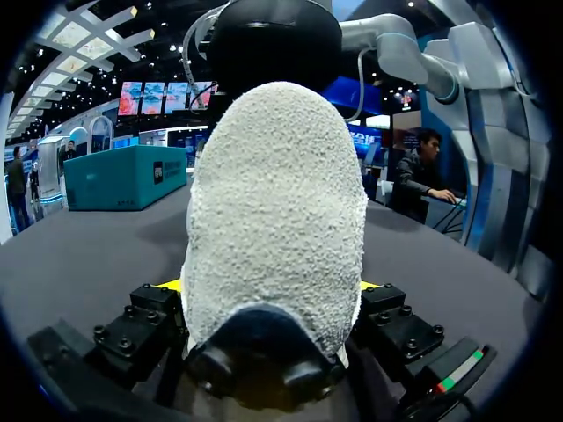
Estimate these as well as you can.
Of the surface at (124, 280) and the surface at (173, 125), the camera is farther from the surface at (173, 125).
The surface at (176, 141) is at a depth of 14 ft.
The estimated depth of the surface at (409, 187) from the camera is 3 ft.
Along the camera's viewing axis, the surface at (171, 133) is 14 ft out.
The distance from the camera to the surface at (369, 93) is 8 ft.
